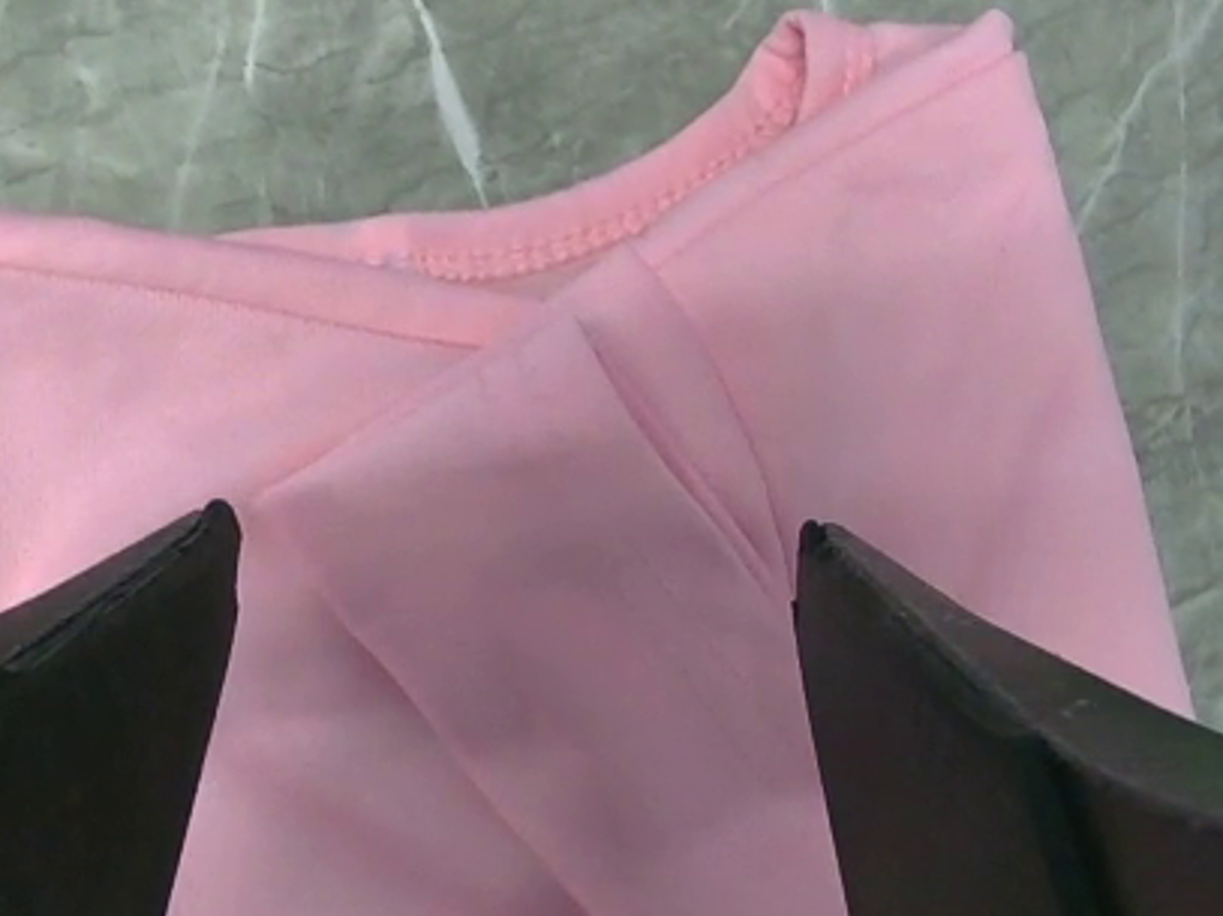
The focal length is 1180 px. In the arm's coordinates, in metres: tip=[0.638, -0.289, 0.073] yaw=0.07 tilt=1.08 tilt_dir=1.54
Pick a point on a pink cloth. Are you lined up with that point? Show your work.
Pink cloth: at (509, 854)
Spot straight below the gripper: (484, 559)
Offset right in the image ≈ 0.007 m
Offset up in the image ≈ -0.046 m
Image right, in the arm's axes = (cos(yaw), sin(yaw)) = (cos(0.07), sin(0.07)) = (0.998, 0.070)
Image up, in the arm's axes = (-sin(yaw), cos(yaw)) = (-0.070, 0.998)
Move = offset right × image right + offset up × image up = 0.007 × (0.998, 0.070) + (-0.046) × (-0.070, 0.998) = (0.010, -0.045) m
New position = tip + move = (0.638, -0.289) + (0.010, -0.045) = (0.648, -0.334) m
Length of the move = √(0.010² + (-0.045)²) = 0.046 m
Lined up (within 0.02 m)? 0.046 ≥ 0.02, so no
